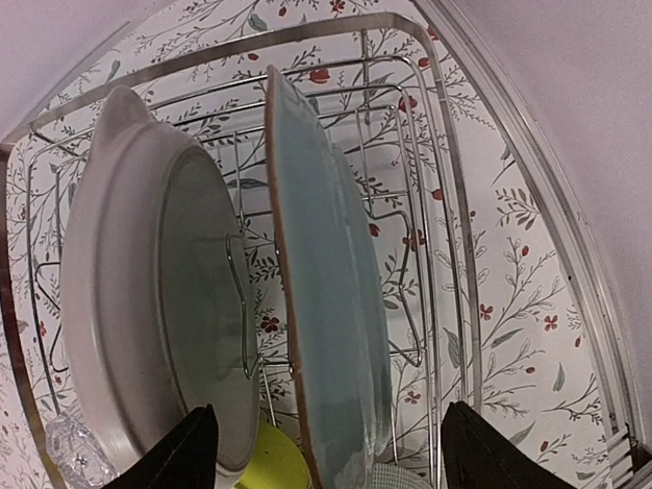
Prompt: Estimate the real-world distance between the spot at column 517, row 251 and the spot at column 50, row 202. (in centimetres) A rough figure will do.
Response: 45

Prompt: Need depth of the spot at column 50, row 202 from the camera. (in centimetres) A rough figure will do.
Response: 30

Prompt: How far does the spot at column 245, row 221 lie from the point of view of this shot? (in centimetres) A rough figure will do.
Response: 27

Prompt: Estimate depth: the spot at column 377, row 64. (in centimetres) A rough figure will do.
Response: 26

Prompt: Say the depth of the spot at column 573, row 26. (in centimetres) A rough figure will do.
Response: 17

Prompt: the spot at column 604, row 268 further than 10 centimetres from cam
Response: yes

